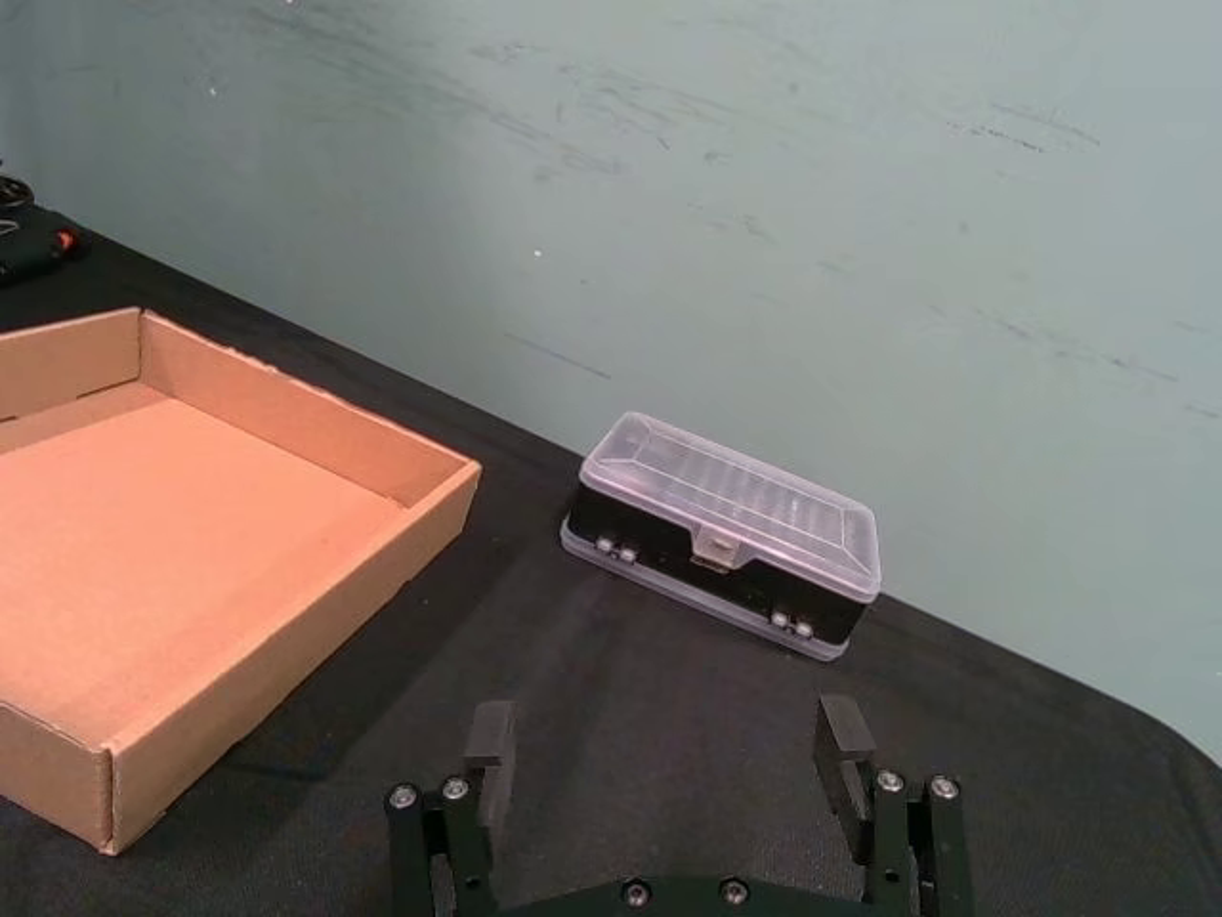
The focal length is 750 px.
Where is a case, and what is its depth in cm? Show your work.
Pixel: (711, 526)
Endpoints: (581, 472), (875, 597)
Apparent span = √((875 - 581)² + (597 - 472)²) = 319 px
True span ≈ 15.3 cm
Distance from the camera = focal length · true span / apparent span = 750 · 15.3 / 319 = 36.0 cm
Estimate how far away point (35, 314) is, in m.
0.42
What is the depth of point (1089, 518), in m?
0.64
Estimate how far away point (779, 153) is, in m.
0.62
